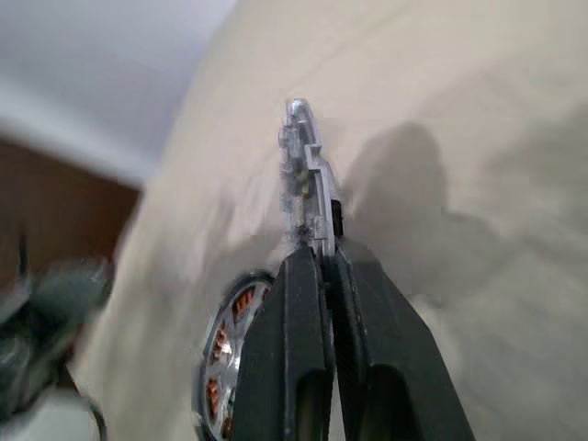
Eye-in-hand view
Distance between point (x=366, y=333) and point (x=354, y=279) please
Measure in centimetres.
1.3 cm
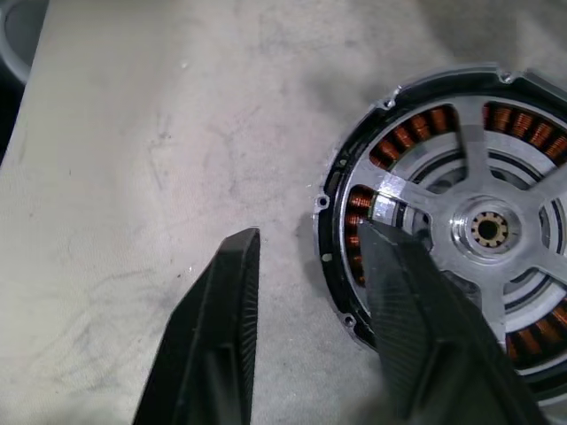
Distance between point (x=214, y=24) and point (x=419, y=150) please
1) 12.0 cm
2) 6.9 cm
1
